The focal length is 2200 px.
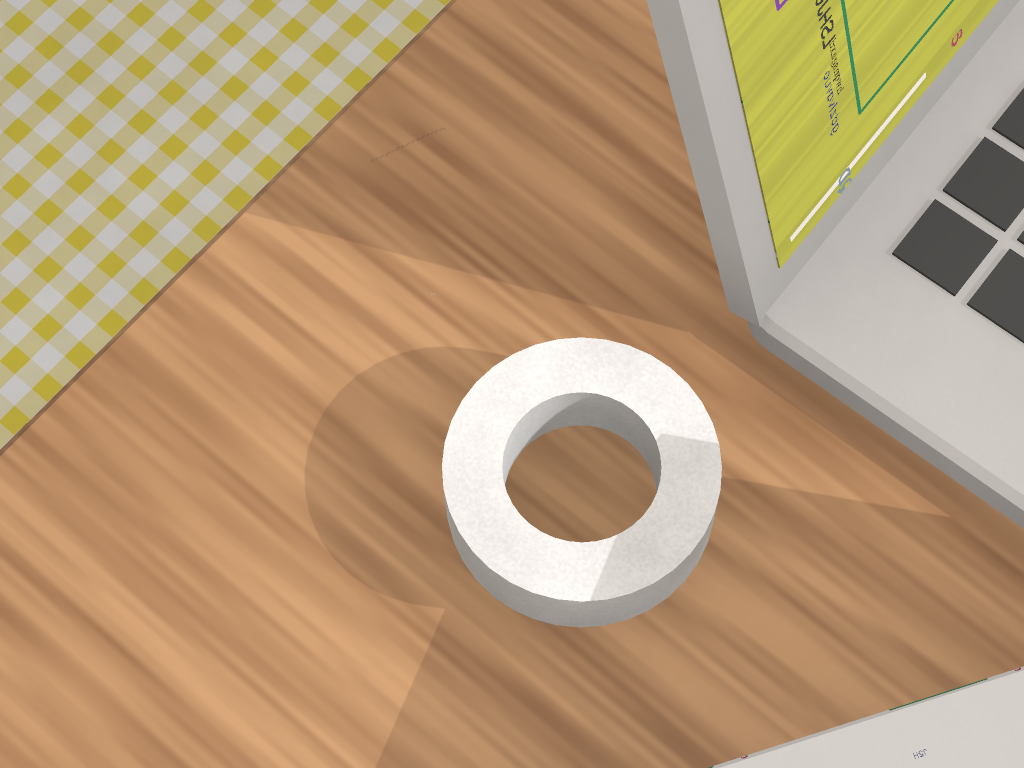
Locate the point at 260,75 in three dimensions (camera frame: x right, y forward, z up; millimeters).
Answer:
(-138, 1209, 169)

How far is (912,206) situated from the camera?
0.471 m

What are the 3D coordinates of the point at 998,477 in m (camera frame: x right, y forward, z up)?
(0.099, 0.448, -0.019)

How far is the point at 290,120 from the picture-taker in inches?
47.18

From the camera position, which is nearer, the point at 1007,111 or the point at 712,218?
the point at 712,218

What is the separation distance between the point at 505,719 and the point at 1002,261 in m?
0.142

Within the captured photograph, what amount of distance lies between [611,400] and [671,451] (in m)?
0.017

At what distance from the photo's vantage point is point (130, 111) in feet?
3.943

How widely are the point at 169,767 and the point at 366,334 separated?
101mm

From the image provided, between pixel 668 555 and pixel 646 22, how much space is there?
13.4cm

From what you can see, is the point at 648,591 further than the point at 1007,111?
No

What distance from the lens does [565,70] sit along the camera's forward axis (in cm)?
49.8

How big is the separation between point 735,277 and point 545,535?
67 mm

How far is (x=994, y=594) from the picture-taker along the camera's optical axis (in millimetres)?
451

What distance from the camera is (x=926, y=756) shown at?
0.400 m

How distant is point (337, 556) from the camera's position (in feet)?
1.497

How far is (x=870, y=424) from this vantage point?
46.5 centimetres

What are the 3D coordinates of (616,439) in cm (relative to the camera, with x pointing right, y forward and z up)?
(2.2, 46.5, -1.2)

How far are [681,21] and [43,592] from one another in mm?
180

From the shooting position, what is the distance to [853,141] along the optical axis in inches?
17.93
